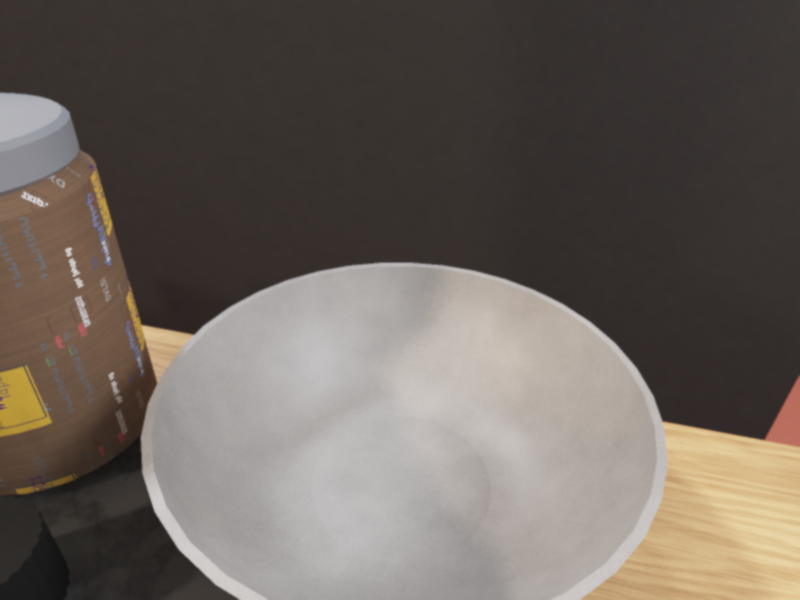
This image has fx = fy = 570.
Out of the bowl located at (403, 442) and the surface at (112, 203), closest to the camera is the bowl located at (403, 442).
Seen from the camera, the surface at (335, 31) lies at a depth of 53 centimetres.
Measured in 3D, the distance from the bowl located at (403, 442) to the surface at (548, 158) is 39 centimetres.
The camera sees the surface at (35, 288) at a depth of 18 centimetres.
